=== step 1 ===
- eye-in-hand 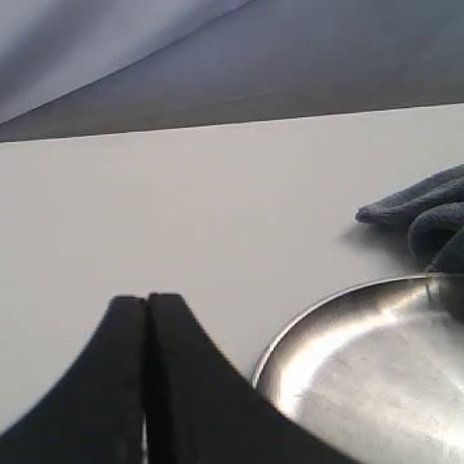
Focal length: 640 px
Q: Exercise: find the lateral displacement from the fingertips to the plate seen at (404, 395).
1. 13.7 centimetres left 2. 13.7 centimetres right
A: 2
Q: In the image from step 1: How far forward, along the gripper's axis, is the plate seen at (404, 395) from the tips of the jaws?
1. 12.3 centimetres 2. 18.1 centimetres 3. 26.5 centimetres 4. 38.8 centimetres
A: 2
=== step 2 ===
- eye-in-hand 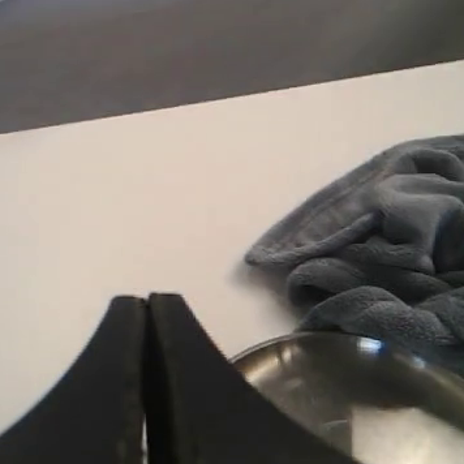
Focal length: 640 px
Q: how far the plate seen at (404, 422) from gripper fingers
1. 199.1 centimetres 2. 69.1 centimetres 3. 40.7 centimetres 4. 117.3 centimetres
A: 3
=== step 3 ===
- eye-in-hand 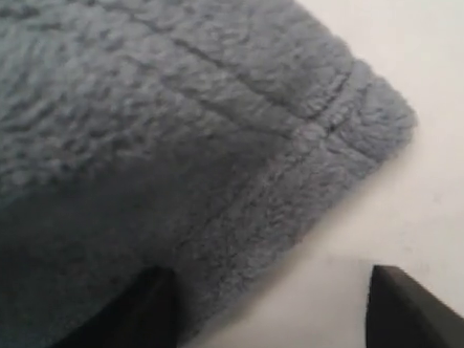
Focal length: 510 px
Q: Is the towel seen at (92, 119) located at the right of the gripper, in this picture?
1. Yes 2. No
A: 2
